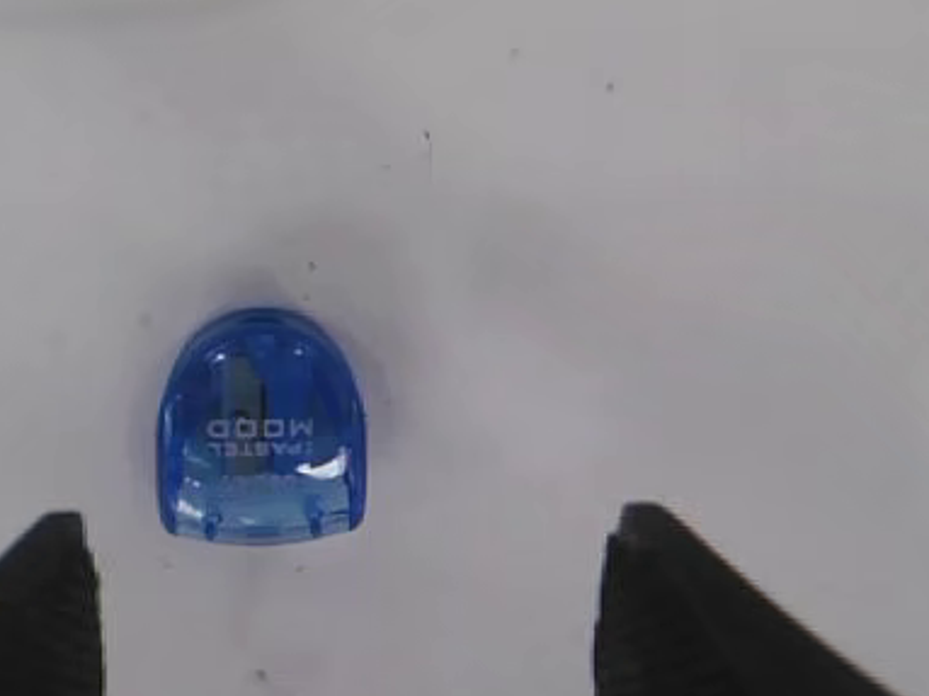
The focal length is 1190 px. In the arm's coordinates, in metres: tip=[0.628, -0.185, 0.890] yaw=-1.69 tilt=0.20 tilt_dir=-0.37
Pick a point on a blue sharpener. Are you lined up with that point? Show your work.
Blue sharpener: pixel (265, 430)
Spot straight below the gripper: (310, 323)
Offset right in the image ≈ -0.008 m
Offset up in the image ≈ -0.016 m
Image right, in the arm's axes = (cos(yaw), sin(yaw)) = (cos(-1.69), sin(-1.69)) = (-0.119, -0.993)
Image up, in the arm's axes = (-sin(yaw), cos(yaw)) = (0.993, -0.119)
Move = offset right × image right + offset up × image up = -0.008 × (-0.119, -0.993) + (-0.016) × (0.993, -0.119) = (-0.015, 0.010) m
Goal = tip + move = (0.628, -0.185) + (-0.015, 0.010) = (0.613, -0.175) m
Length of the move = √((-0.015)² + 0.010²) = 0.018 m
Lined up (within 0.02 m)? 0.018 < 0.02, so yes
